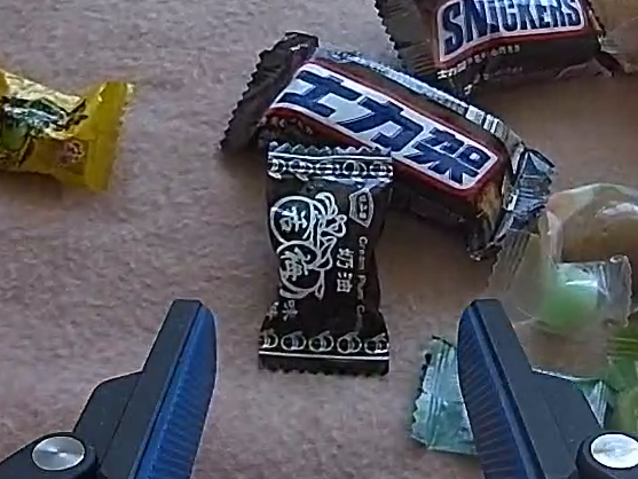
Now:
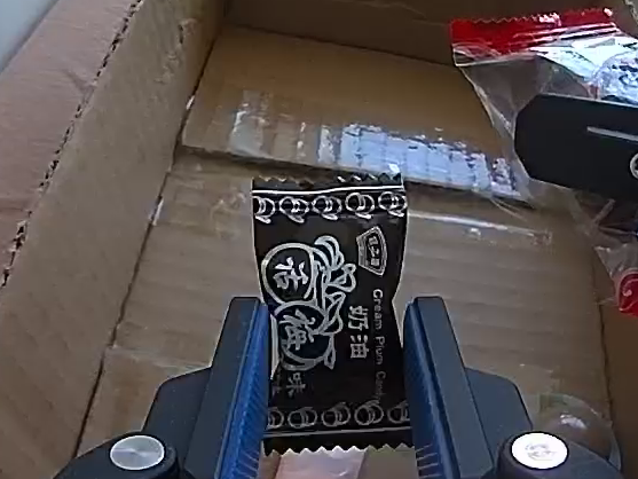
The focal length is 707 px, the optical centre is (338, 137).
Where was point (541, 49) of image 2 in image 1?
moved
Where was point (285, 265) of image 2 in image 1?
moved
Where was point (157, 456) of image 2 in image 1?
on the gripper
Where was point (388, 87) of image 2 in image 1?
out of view
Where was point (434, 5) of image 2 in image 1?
out of view
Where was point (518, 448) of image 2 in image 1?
on the gripper
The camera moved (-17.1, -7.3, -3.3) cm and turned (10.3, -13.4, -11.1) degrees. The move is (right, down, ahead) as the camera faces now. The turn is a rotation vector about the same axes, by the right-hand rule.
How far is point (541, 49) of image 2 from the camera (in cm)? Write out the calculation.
Match in image 1: it moved, so can't triangulate
Estimated depth ≈ 16.2 cm
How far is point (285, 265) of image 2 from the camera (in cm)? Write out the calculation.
Match in image 1: it moved, so can't triangulate
Estimated depth ≈ 12.3 cm
